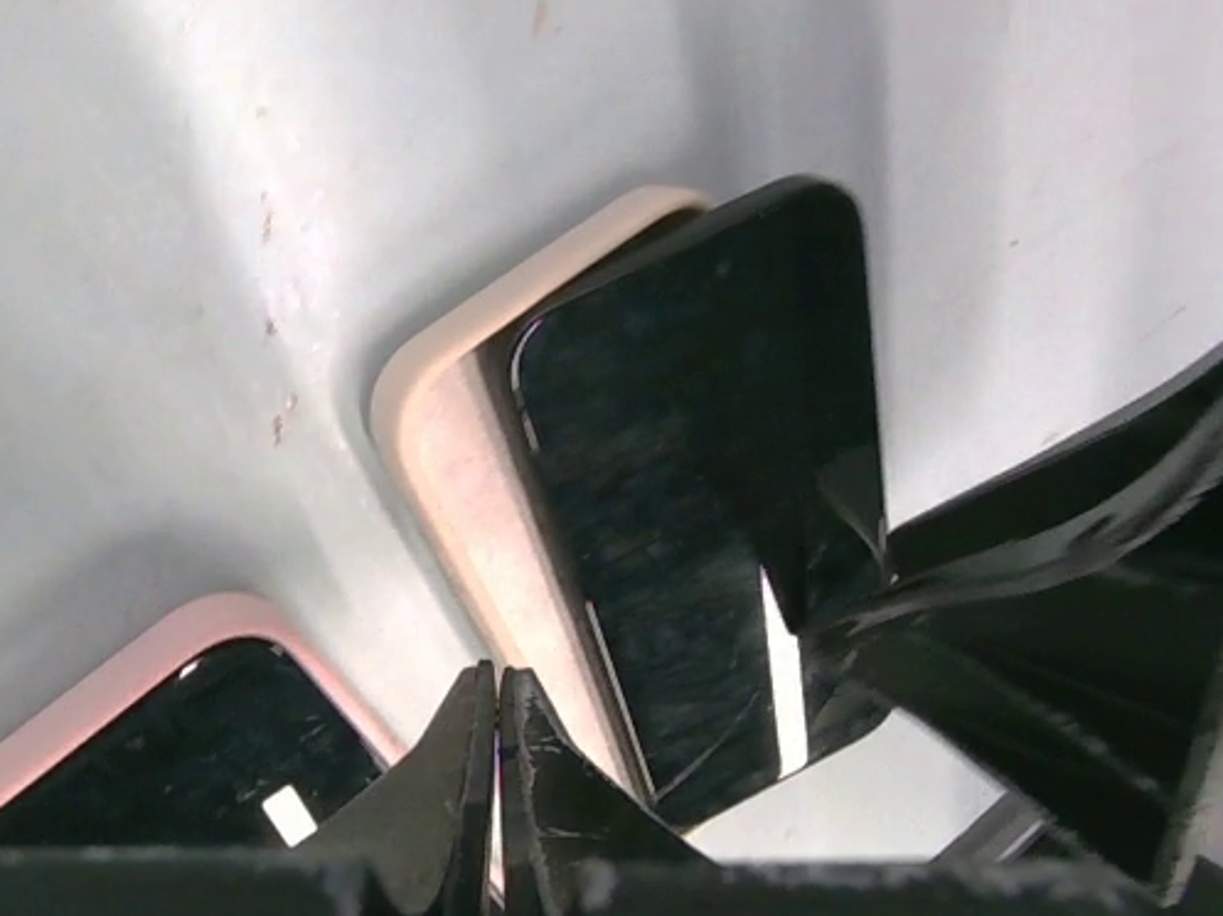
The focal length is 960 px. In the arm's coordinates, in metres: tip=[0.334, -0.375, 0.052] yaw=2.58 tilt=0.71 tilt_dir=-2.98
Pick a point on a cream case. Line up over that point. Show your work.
Cream case: at (446, 444)
Going straight down, the gripper lands at: (384, 598)
Gap right in the picture ≈ 0.012 m
Gap up in the picture ≈ 0.029 m
Picture right, in the arm's axes = (cos(yaw), sin(yaw)) = (cos(2.58), sin(2.58)) = (-0.846, 0.533)
Picture up, in the arm's axes = (-sin(yaw), cos(yaw)) = (-0.533, -0.846)
Move = gap right × picture right + gap up × picture up = 0.012 × (-0.846, 0.533) + 0.029 × (-0.533, -0.846) = (-0.026, -0.018) m
New position = tip + move = (0.334, -0.375) + (-0.026, -0.018) = (0.308, -0.393) m
Length of the move = √((-0.026)² + (-0.018)²) = 0.032 m
Lined up to begin with (within 0.02 m)? 0.032 ≥ 0.02, so no
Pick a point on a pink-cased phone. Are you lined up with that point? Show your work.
Pink-cased phone: at (175, 754)
Going straight down, the gripper lands at: (384, 598)
Gap right in the picture ≈ -0.043 m
Gap up in the picture ≈ -0.012 m
Picture right, in the arm's axes = (cos(yaw), sin(yaw)) = (cos(2.58), sin(2.58)) = (-0.846, 0.533)
Picture up, in the arm's axes = (-sin(yaw), cos(yaw)) = (-0.533, -0.846)
Move = gap right × picture right + gap up × picture up = -0.043 × (-0.846, 0.533) + (-0.012) × (-0.533, -0.846) = (0.043, -0.013) m
New position = tip + move = (0.334, -0.375) + (0.043, -0.013) = (0.377, -0.388) m
Length of the move = √(0.043² + (-0.013)²) = 0.045 m
Lined up (within 0.02 m)? 0.045 ≥ 0.02, so no
